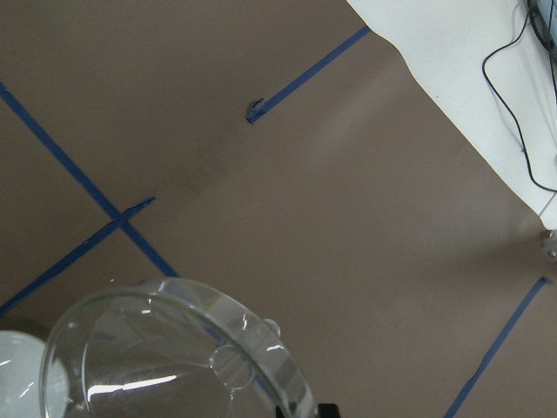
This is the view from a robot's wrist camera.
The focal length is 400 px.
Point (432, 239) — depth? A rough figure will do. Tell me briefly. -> About 0.49 m from the camera.
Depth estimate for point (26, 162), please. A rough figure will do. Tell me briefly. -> Roughly 0.38 m from the viewpoint.
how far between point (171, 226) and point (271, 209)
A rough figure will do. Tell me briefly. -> approx 0.11 m
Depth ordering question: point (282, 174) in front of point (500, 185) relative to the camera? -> Yes
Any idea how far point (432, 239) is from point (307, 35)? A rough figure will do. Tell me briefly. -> 0.29 m
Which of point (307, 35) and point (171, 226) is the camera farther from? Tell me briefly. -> Point (307, 35), I'd say.
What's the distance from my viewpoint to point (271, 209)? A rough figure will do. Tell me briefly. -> Roughly 0.44 m.
